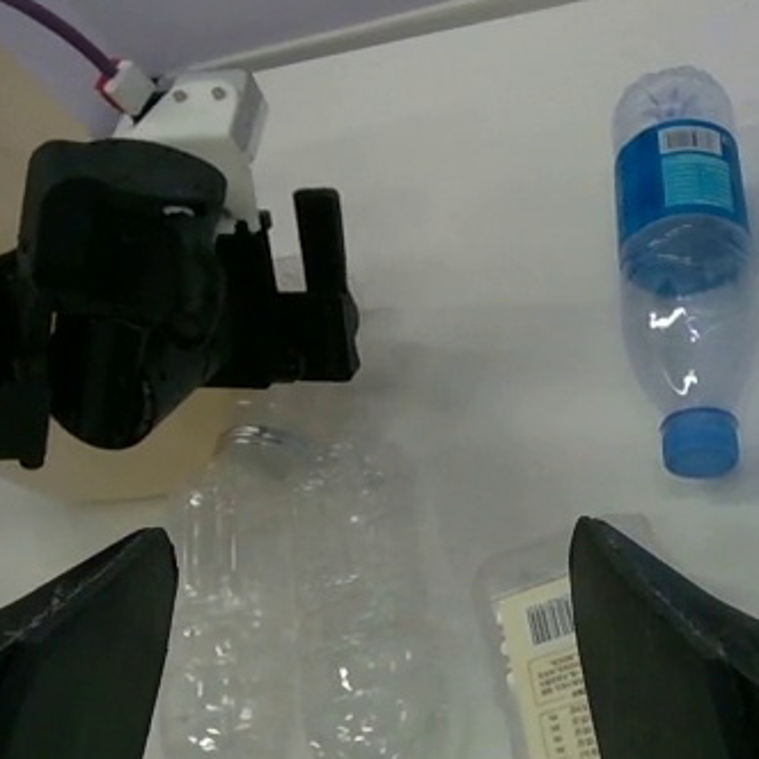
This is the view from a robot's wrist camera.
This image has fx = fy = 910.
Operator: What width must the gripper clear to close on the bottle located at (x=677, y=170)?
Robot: about 5.8 cm
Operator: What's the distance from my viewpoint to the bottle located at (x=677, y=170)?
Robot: about 43.3 cm
